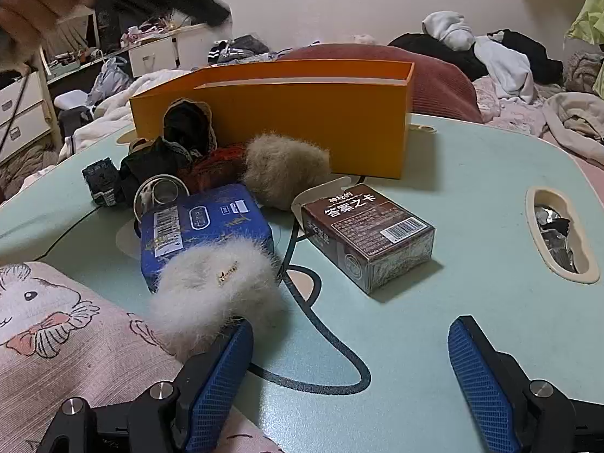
Guess how far the furry pompom located at (x=285, y=168) is from the lens. Answer in inches. Round it.
8 inches.
What gripper opening do I need for the furry pompom located at (x=285, y=168), in inches? Round it.
2 inches.
